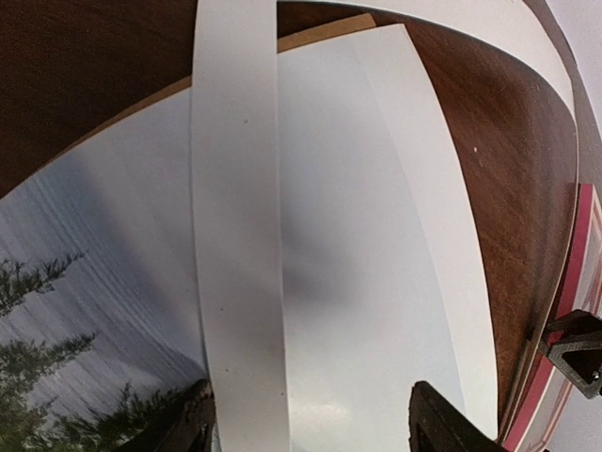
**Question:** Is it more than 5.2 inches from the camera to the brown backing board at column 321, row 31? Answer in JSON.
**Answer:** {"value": false}

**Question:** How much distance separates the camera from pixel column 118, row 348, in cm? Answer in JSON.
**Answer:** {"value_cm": 7.9}

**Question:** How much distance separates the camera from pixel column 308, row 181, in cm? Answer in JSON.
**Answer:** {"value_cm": 10.5}

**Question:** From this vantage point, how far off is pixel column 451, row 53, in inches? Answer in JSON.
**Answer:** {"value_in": 5.6}

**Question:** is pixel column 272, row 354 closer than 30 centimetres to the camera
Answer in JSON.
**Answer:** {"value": true}

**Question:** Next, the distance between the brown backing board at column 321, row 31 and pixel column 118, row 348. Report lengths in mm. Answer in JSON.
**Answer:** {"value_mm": 127}

